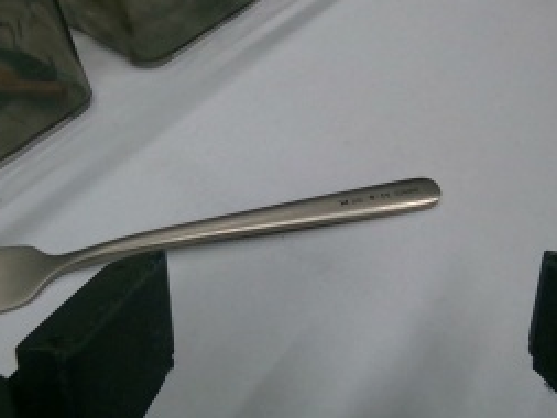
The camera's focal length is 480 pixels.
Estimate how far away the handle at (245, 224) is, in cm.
16.2
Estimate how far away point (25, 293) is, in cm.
14.2
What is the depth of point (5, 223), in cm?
15.9
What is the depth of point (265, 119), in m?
0.193
